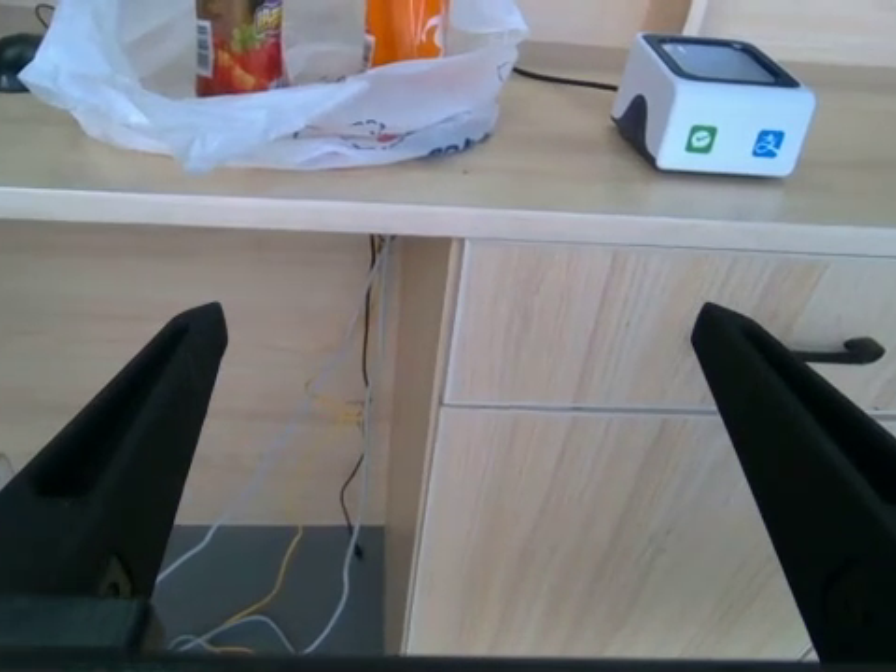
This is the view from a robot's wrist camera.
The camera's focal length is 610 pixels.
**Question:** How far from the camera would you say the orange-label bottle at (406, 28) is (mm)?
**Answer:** 418mm

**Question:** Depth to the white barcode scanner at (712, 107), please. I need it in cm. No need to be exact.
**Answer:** 38cm

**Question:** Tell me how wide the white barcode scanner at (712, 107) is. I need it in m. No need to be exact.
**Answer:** 0.13m

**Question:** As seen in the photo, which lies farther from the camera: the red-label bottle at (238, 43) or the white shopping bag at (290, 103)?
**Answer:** the red-label bottle

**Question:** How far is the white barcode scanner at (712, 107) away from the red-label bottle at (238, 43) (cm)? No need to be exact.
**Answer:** 30cm

